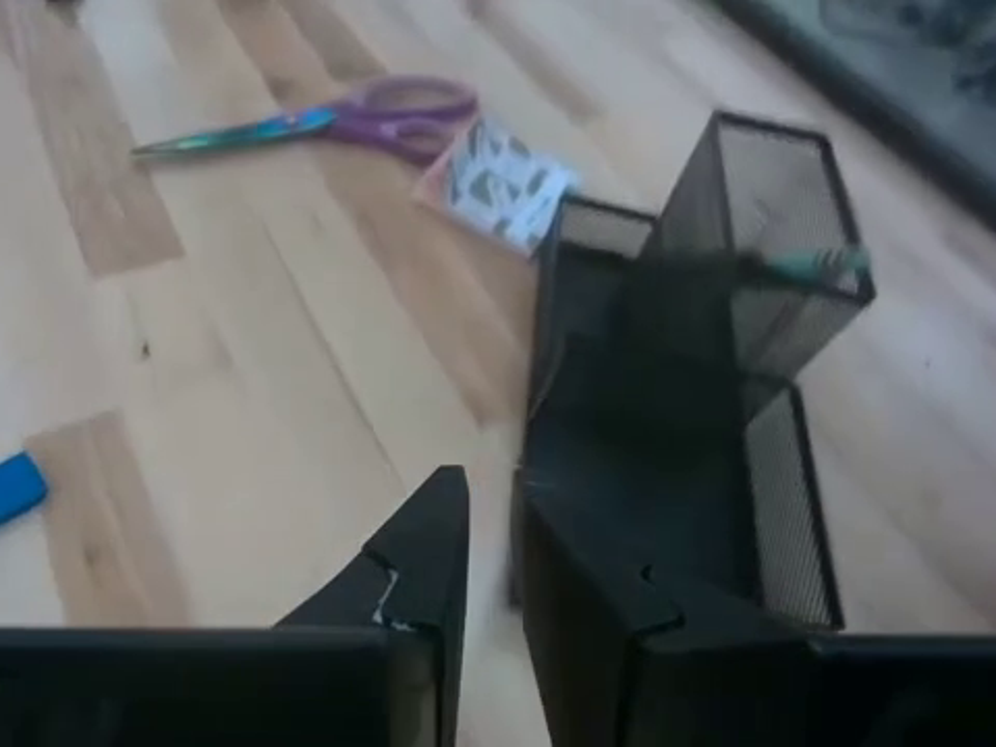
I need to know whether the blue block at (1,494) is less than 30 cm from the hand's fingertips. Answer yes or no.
yes

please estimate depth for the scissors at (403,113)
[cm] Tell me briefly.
About 41.5 cm.

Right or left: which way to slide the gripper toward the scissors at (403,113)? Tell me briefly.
For the scissors at (403,113), it's left.

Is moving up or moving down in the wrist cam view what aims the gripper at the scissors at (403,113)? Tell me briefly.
Head up to aim at the scissors at (403,113).

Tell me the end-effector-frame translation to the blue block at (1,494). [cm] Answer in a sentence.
It's 17.1 cm to the left, 7.4 cm down and 12.3 cm forward.

